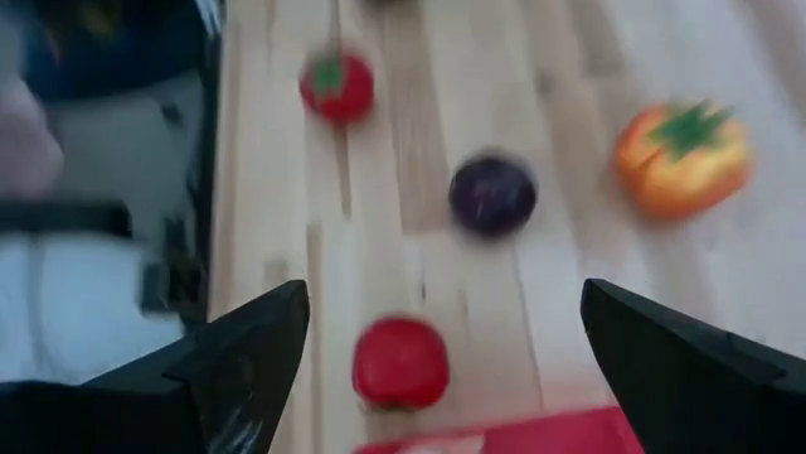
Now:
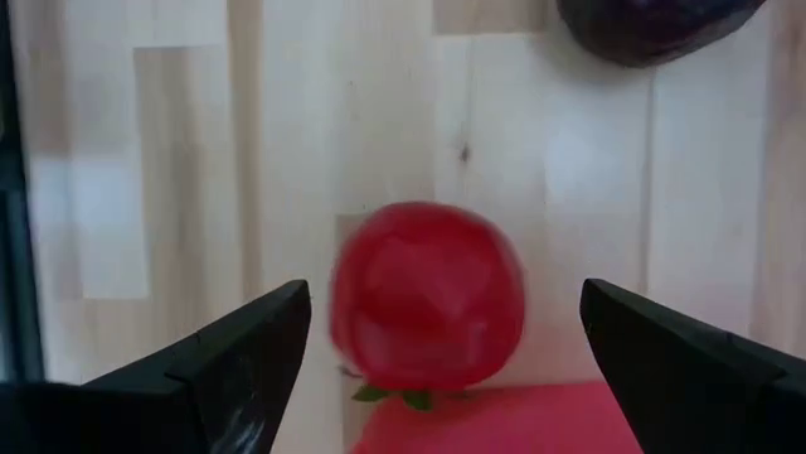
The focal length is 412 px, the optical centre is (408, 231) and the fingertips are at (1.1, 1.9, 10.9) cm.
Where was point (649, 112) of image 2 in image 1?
[514, 262]
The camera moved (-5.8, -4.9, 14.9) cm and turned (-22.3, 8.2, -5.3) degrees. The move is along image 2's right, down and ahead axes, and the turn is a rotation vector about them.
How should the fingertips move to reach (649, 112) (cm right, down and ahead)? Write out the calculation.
In image 1: (514, 262)
Lens distortion: small
With the camera's turn undone = (514, 262) rotated by (22.3, -8.2, 5.3) degrees = (460, 106)
Shift in x = 460 - 649 = -189 px
Pixels from centre = 460 - 408 = 52 px
Depth = (focal length * move right - pixels from centre * move ahead) / shift = (412 * (-5.8) - 52 * 14.9) / (-189) = (-2389.6 - 774.8) / (-189) = -3164.4 / (-189) = 16.7 cm
Right of the camera = (x - centre x) * depth / focal length = (649 - 408) * 16.7 / 412 = 9.8 cm
Down from the camera = (y - centre y) * depth / focal length = (112 - 231) * 16.7 / 412 = -4.8 cm
Offset = (right, down, depth) - fingertips = (9.8, -4.8, 16.7) - (1.1, 1.9, 10.9) = (8.7, -6.7, 5.8) cm
Is that point where the fingertips would close? no
